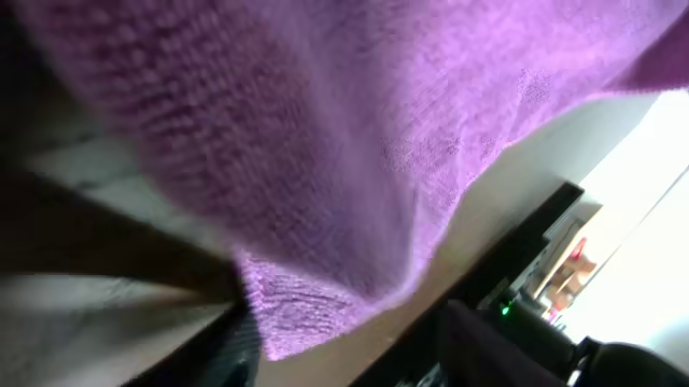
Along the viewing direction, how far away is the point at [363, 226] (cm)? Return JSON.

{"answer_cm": 9.7}

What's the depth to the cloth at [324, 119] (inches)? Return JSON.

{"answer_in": 2.9}

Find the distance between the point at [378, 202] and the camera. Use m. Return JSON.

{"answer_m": 0.098}

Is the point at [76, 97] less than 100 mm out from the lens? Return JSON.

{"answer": true}

